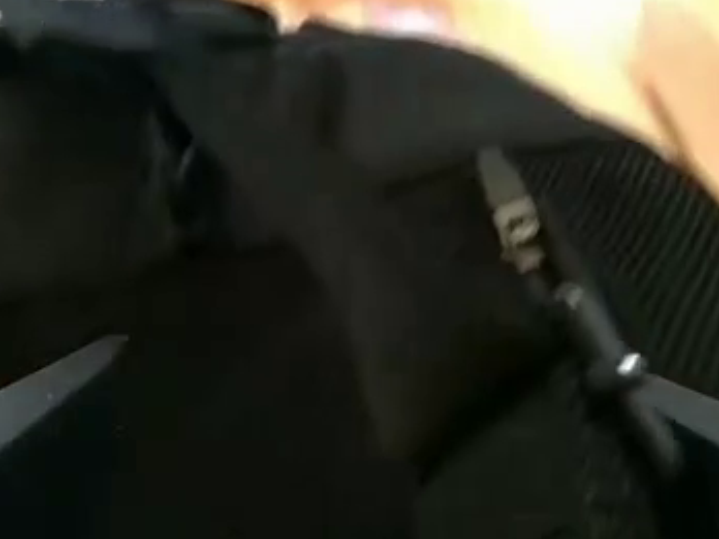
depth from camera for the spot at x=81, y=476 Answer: Roughly 8.1 centimetres
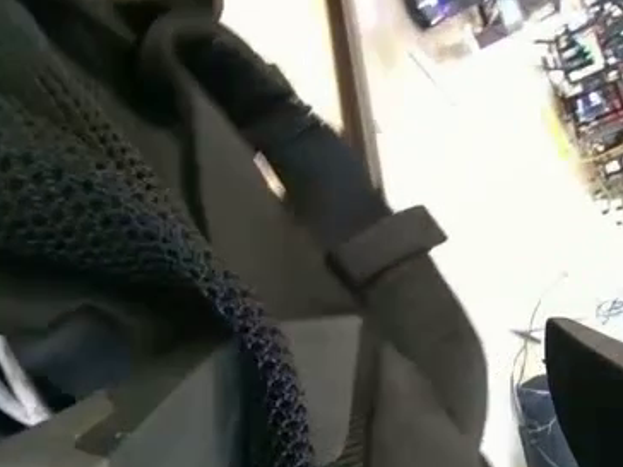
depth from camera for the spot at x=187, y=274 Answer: Roughly 10.0 centimetres
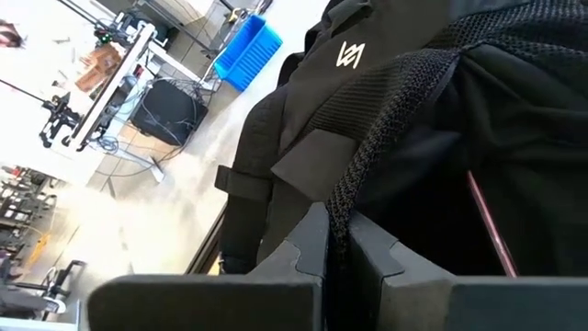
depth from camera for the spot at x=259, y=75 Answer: Roughly 239.6 centimetres
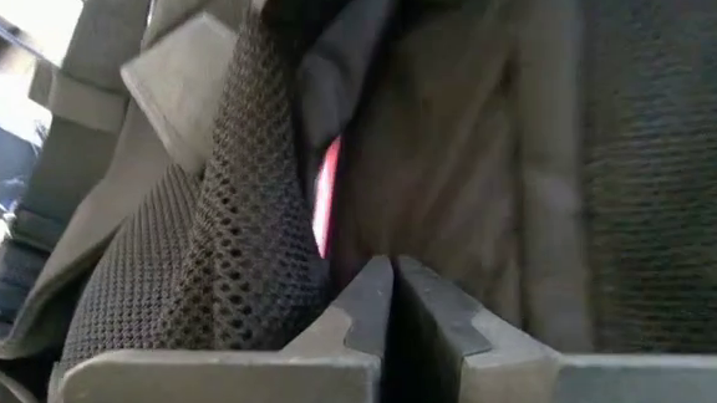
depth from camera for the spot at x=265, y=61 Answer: Roughly 9.8 centimetres
